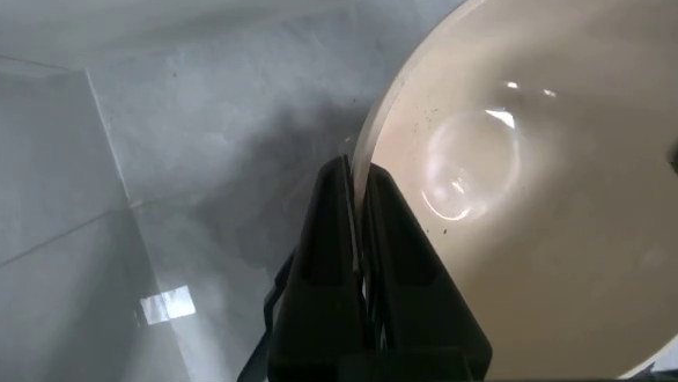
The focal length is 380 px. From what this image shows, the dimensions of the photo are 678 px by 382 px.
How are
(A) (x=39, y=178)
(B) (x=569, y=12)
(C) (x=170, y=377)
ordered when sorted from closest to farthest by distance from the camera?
(B) (x=569, y=12)
(A) (x=39, y=178)
(C) (x=170, y=377)

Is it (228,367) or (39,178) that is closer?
(39,178)

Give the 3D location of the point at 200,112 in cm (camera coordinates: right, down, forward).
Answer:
(-22.6, -12.7, 60.6)

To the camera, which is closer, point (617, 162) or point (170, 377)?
point (617, 162)

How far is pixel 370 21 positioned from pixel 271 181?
31.1cm

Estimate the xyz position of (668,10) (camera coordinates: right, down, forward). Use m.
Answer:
(0.102, -0.056, 0.120)

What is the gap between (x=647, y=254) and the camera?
0.15 m

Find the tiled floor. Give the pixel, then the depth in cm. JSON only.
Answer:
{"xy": [132, 208], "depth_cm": 63.0}

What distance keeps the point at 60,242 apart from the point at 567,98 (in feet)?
1.77

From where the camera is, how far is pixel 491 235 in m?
0.17

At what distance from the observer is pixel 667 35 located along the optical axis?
0.415ft

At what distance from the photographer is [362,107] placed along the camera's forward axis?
646 millimetres

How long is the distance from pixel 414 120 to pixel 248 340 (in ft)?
2.36

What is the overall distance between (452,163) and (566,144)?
49 millimetres

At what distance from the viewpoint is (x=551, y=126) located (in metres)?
0.16

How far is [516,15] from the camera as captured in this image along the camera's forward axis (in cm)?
12.6

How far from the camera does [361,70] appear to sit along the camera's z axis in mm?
628

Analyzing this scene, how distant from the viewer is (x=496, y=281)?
6.43 inches
